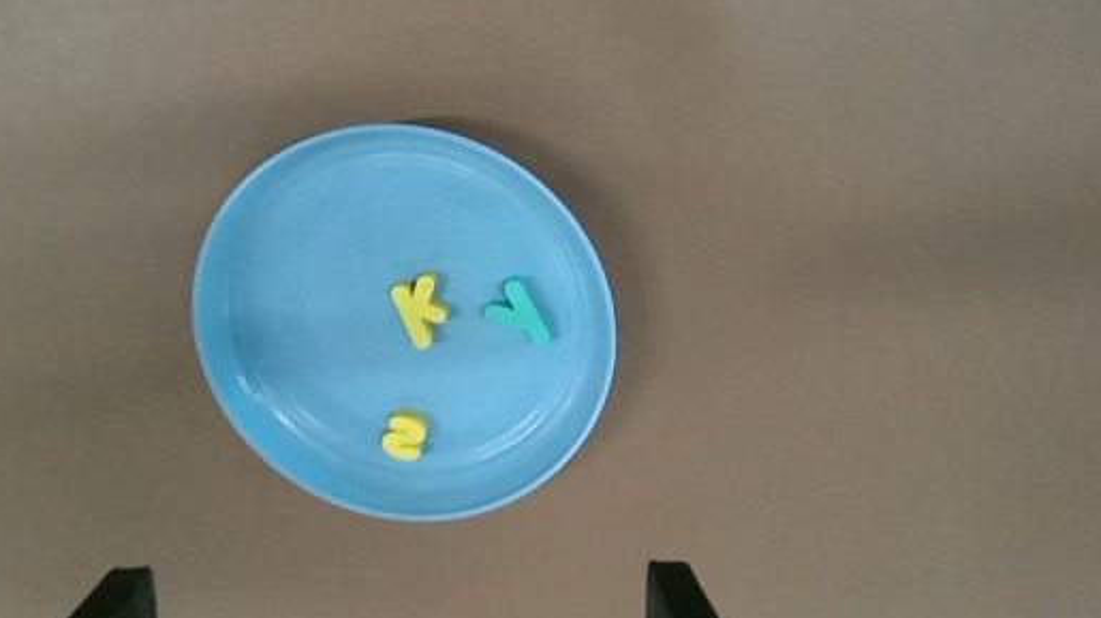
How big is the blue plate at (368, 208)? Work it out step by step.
True span ~ 19.4 cm
Opposite edges: (213, 226), (595, 418)
Apparent span = sqrt((595 - 213)**2 + (418 - 226)**2) = 428 px
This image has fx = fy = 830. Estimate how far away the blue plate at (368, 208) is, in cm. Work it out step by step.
Distance from the camera = focal length * true span / apparent span = 830 * 19.4 / 428 = 37.6 cm
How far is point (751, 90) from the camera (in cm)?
34.6
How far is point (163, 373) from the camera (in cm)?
43.4
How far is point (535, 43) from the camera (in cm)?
35.2
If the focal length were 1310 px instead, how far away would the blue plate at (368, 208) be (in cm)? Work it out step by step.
Distance from the camera = focal length * true span / apparent span = 1310 * 19.4 / 428 = 59.4 cm
